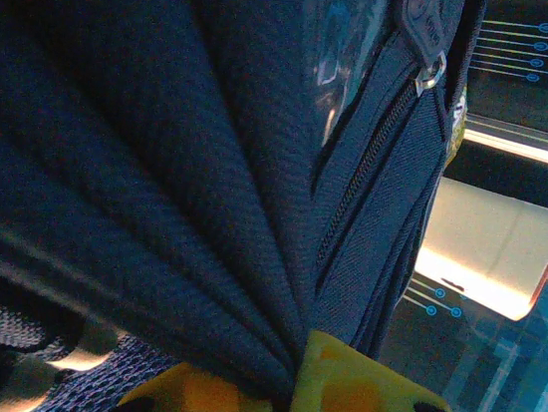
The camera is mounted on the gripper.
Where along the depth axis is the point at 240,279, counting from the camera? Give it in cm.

The camera is 6.6 cm from the point at 240,279.

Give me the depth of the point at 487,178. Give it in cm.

I'd say 75.5 cm.

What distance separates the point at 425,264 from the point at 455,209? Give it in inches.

Looks like 3.2 in.

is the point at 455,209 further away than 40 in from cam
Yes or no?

No.

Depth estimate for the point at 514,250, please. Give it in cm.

It's 45.4 cm away.

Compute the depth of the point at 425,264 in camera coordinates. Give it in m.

0.516 m.

